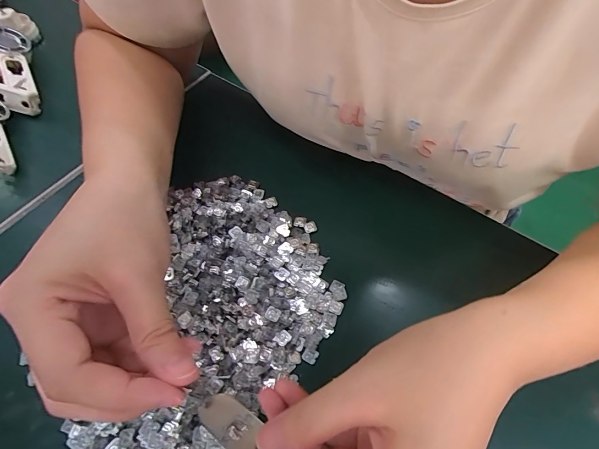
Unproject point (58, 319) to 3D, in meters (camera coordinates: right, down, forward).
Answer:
(-0.096, 0.038, 0.145)

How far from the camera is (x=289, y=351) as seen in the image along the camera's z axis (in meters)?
0.25

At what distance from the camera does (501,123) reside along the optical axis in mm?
200

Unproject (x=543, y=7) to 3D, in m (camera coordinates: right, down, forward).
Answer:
(0.118, -0.104, 0.160)

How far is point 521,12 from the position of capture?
0.542 feet

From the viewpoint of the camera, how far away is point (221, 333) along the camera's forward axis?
0.25m

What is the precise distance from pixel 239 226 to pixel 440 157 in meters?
0.17

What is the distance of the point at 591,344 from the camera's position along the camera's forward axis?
6.45 inches

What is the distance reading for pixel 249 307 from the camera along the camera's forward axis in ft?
0.86

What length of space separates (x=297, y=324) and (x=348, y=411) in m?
0.12

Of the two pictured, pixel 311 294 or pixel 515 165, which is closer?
pixel 515 165

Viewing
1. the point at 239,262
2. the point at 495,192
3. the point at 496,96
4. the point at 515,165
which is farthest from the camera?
the point at 239,262

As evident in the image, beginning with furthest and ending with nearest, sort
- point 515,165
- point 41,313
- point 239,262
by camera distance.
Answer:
point 239,262 → point 515,165 → point 41,313

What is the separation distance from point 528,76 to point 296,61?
0.460 ft

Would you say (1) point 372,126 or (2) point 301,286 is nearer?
(1) point 372,126

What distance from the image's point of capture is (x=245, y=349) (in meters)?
0.25

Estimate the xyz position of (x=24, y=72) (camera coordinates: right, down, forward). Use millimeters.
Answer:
(-280, -156, 376)

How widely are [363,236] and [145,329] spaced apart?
23.8cm

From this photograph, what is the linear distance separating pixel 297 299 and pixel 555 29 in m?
0.23

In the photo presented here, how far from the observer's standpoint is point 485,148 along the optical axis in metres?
0.21

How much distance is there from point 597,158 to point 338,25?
192 mm

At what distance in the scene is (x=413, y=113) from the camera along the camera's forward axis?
22.6 centimetres

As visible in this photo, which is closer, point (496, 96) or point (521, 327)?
point (521, 327)
